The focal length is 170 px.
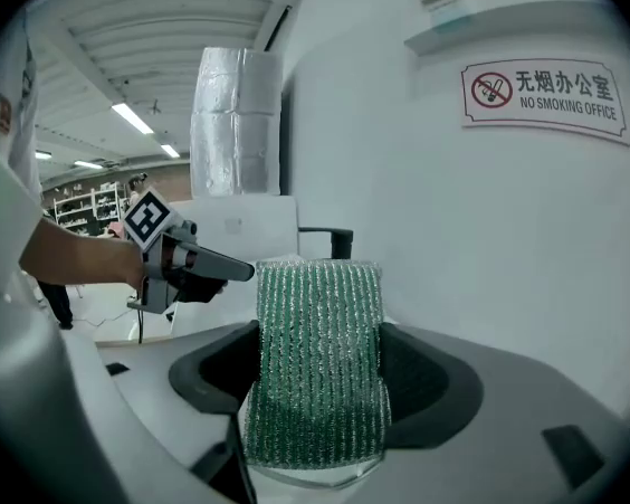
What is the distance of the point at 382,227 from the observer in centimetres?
34.5

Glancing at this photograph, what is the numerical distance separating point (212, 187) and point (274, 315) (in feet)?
2.172

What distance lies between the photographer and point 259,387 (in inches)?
3.04

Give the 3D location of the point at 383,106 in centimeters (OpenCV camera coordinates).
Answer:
(14.9, -31.5, 27.7)

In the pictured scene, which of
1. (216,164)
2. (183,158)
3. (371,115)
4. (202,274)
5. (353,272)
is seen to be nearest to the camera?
(353,272)

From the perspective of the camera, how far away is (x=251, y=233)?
621 mm

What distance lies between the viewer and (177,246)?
18.1 centimetres

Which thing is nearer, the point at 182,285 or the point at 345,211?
the point at 182,285

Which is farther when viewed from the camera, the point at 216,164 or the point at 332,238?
the point at 216,164

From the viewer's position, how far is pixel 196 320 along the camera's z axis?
12.64 inches

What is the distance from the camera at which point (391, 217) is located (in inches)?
12.70

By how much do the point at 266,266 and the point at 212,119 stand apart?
73.2 centimetres

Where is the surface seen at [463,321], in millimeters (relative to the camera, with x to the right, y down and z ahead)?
(237, 116, 210)

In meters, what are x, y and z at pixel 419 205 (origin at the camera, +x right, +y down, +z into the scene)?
(0.187, -0.082, 0.265)

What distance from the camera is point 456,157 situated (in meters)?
0.191

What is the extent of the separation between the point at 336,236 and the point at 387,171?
0.177 metres

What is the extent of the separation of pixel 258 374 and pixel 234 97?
835 mm

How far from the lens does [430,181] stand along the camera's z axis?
0.239 metres

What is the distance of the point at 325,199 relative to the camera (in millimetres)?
517

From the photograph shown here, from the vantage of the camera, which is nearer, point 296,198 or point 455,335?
point 455,335

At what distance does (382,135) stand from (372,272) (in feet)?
1.140

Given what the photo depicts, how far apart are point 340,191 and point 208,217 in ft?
1.510

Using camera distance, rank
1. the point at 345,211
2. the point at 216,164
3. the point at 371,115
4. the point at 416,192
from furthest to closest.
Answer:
the point at 216,164 > the point at 345,211 > the point at 371,115 > the point at 416,192
